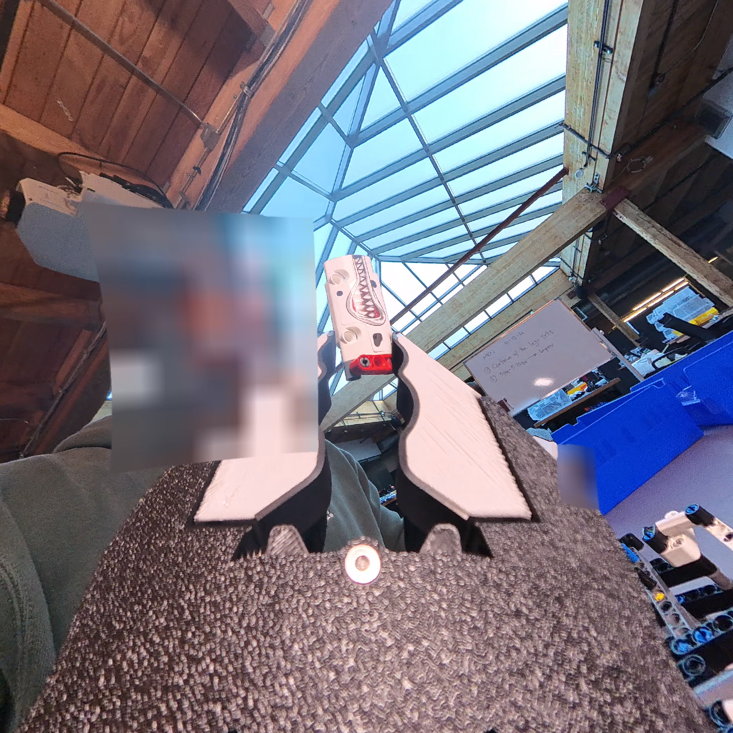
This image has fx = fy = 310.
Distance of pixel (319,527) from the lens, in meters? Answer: Estimated at 0.316 meters.
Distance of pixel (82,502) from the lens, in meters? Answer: Estimated at 0.235 meters.
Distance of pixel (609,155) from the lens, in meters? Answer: Estimated at 4.146 meters.
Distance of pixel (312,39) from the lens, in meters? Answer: Estimated at 1.556 meters.
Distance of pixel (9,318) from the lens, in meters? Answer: Estimated at 2.200 meters.
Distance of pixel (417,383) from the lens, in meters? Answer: Estimated at 0.101 meters.
